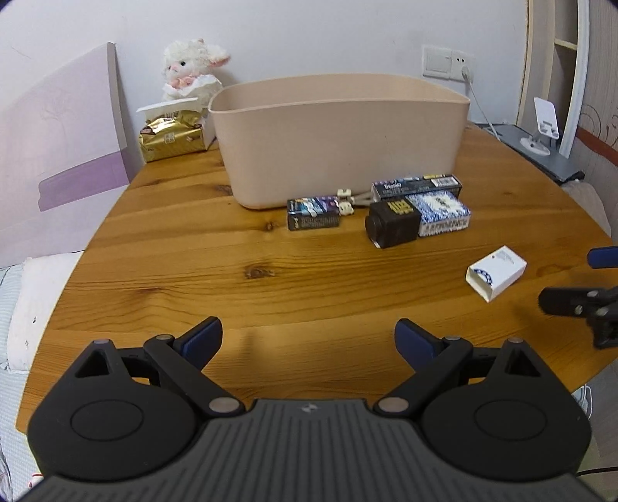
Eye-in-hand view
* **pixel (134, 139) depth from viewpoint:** 25.1in
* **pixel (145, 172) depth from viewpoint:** 17.6in
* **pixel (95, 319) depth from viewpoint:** 8.4in
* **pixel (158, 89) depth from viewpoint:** 22.5in
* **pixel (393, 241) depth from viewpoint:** 10.2in
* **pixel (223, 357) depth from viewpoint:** 7.4in
